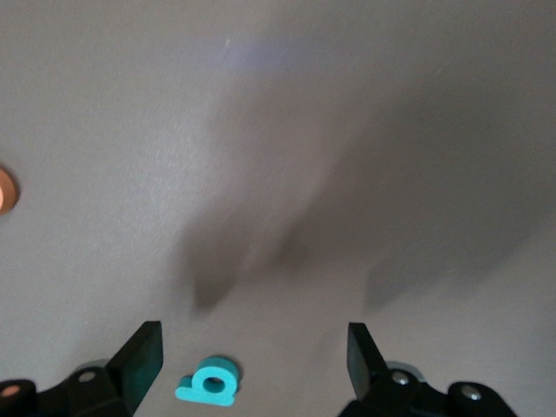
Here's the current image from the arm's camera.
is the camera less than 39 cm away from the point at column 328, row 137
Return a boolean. True
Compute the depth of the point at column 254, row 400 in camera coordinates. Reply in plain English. Around 19.0 cm.
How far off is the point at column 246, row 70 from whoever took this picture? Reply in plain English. That's 15.0 cm.
